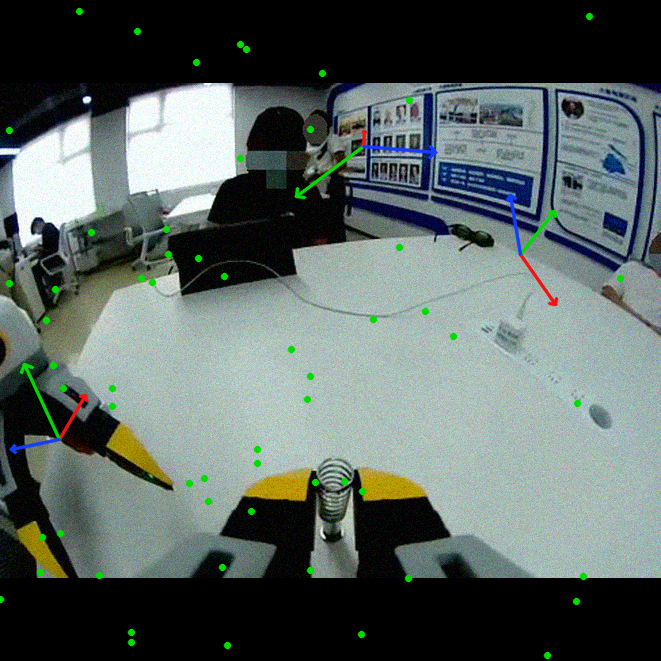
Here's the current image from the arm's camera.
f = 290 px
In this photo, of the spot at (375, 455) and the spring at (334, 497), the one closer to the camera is the spring at (334, 497).
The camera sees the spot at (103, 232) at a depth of ten feet.
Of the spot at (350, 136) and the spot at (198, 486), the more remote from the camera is the spot at (350, 136).
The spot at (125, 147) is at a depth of nine feet.
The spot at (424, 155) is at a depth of eight feet.
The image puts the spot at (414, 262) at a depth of two feet.
